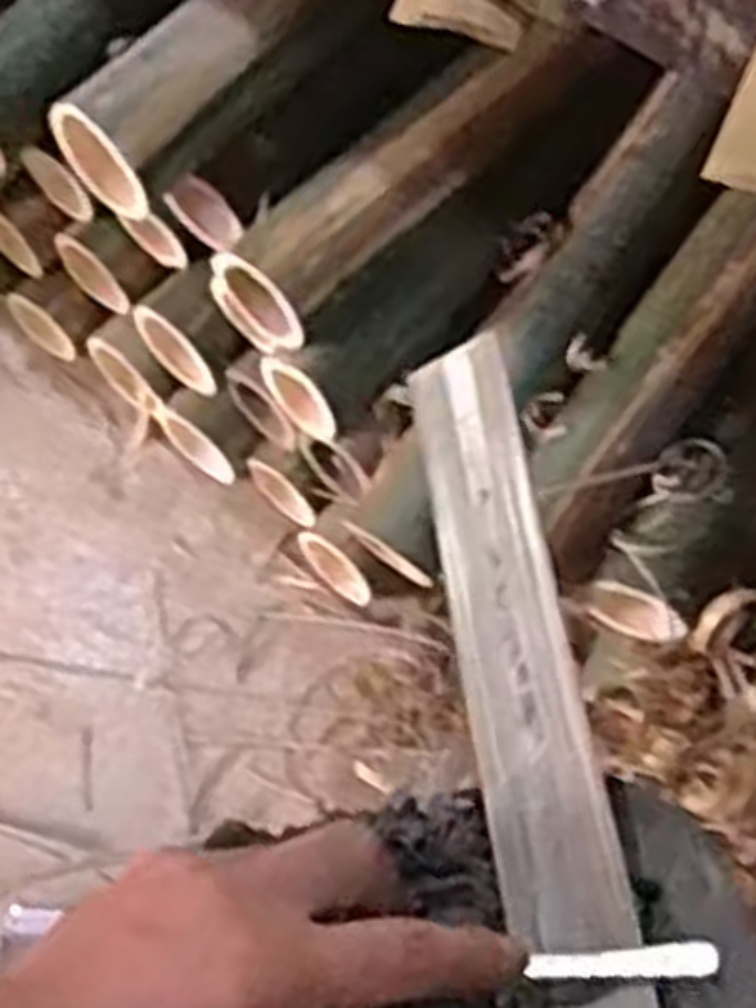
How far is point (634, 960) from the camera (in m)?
0.41
